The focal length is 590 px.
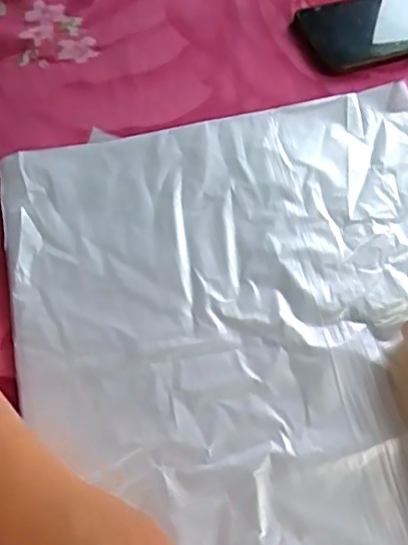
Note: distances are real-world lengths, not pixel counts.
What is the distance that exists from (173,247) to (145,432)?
0.390ft

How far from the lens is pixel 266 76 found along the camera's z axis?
1.522ft

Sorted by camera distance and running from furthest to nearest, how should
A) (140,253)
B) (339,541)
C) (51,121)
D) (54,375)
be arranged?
(51,121) → (140,253) → (54,375) → (339,541)

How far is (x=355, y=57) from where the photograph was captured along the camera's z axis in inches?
18.07

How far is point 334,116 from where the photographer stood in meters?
0.433

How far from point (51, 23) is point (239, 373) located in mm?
333

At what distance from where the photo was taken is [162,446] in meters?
0.317

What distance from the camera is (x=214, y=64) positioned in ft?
1.552

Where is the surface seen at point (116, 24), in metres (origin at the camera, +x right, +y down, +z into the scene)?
(-0.073, -0.206, 0.481)

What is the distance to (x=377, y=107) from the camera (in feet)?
1.437

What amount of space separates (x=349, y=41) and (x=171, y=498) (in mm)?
361

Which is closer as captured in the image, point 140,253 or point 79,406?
point 79,406

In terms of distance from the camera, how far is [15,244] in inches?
14.76

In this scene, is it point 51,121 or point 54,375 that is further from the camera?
point 51,121

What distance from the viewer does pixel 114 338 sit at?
348 mm

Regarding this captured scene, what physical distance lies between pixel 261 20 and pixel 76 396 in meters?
0.342

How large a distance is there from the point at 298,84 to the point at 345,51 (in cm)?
4.8

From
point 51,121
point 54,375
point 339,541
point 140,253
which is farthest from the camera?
point 51,121

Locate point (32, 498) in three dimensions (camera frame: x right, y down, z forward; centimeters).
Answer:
(-7.2, 9.5, 25.5)

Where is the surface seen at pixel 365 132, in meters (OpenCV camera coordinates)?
(0.118, -0.102, 0.428)

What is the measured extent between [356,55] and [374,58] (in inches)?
0.59

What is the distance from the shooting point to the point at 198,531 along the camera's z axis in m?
0.301

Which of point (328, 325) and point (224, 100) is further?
point (224, 100)
